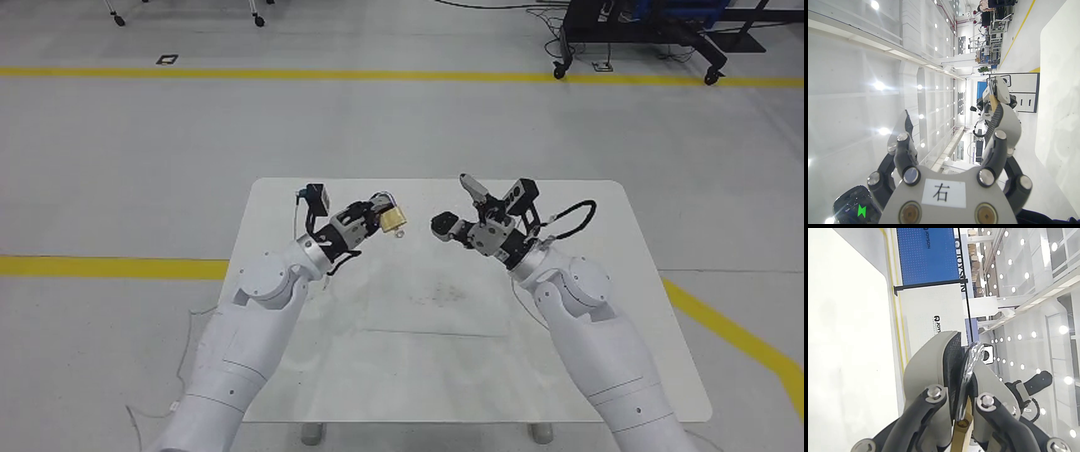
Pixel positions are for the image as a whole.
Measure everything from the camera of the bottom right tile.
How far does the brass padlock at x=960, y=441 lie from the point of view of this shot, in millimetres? Around 123 mm.
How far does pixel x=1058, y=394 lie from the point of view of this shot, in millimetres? Around 5086 mm.
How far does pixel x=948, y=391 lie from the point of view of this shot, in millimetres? Around 109 mm.
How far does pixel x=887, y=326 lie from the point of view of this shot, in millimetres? Around 720 mm.
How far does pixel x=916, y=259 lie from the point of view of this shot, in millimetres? Around 3235 mm.
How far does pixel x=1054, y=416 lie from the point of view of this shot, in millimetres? Around 5186 mm.
